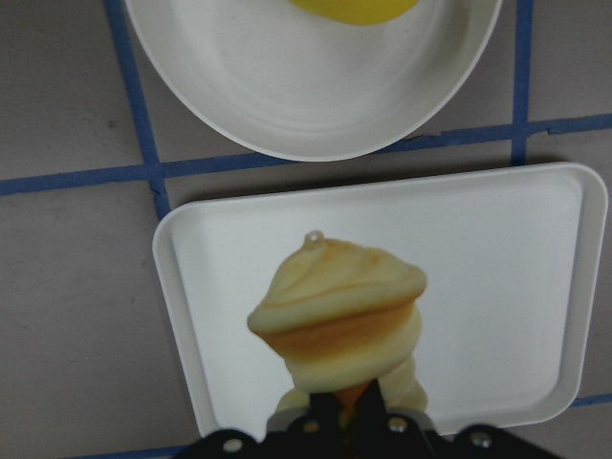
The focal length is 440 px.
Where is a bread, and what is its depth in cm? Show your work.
Position in the image: (338, 315)
Opposite edges: (248, 319), (420, 320)
Apparent span = sqrt((420 - 248)^2 + (320 - 319)^2) = 172 px
Actual span ≈ 5.3 cm
Distance from the camera = focal length * actual span / apparent span = 440 * 5.3 / 172 = 13.6 cm
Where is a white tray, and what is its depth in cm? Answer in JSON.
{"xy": [504, 241], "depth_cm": 31.6}
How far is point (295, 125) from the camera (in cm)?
27.3
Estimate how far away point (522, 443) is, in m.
0.10
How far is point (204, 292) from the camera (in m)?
0.32
